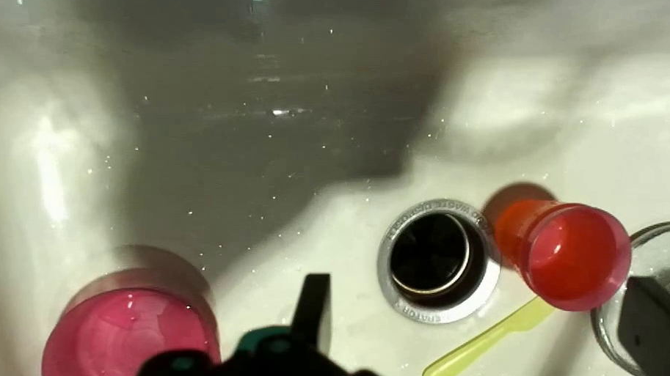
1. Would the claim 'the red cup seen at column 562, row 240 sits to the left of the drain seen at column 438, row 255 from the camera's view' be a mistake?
yes
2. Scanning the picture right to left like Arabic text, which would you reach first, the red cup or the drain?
the red cup
